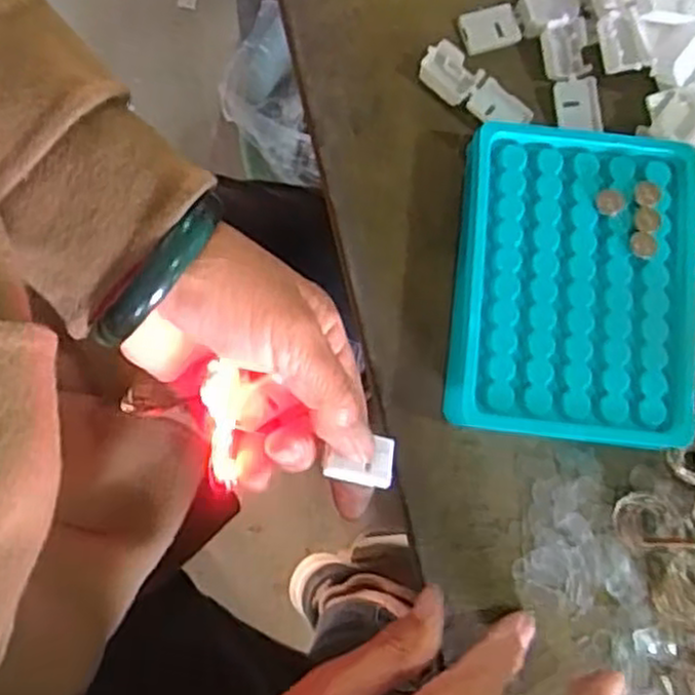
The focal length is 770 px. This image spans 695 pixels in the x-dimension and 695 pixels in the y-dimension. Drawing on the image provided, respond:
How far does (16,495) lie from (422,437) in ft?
0.59

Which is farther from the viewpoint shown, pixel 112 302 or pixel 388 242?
pixel 388 242

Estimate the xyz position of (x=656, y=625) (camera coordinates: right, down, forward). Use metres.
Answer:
(0.127, 0.115, 0.325)

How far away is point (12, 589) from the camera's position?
0.22 metres

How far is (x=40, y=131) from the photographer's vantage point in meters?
0.25

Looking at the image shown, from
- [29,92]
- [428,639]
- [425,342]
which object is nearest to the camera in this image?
[29,92]

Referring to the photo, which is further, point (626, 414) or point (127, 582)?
point (127, 582)

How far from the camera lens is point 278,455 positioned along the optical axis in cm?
28.3

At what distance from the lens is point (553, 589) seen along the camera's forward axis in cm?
32.6

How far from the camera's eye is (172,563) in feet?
1.48

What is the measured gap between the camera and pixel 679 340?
1.059 feet

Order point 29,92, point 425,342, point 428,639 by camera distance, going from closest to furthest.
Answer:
1. point 29,92
2. point 428,639
3. point 425,342

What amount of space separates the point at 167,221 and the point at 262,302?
0.141 ft

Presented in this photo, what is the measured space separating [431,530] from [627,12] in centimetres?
24.1

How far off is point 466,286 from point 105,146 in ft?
0.52

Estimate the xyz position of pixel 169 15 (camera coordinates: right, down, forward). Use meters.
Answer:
(-0.258, -0.481, 1.105)

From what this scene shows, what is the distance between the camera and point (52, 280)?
0.27 m

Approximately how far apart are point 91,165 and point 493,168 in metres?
0.17

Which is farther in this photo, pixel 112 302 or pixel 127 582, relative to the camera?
pixel 127 582

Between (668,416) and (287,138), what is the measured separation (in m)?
0.68

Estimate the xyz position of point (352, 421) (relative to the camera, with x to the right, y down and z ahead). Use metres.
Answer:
(0.002, 0.028, 0.290)

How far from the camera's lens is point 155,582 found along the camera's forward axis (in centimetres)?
44.1

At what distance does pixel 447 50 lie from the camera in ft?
1.16
